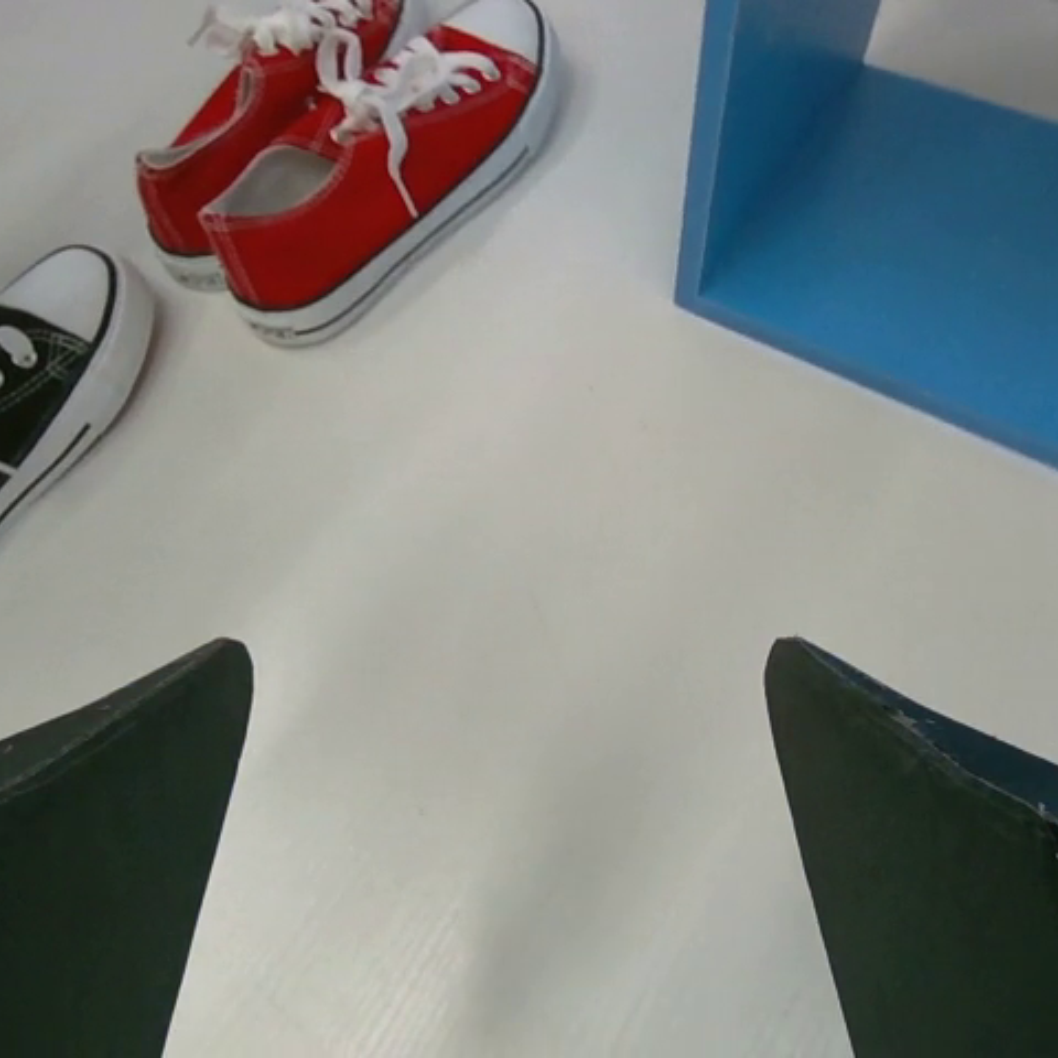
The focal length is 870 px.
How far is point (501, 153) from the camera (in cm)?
45.2
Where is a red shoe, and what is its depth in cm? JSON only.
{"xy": [408, 148], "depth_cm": 41.6}
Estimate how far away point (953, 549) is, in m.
0.352
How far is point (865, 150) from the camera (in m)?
0.446
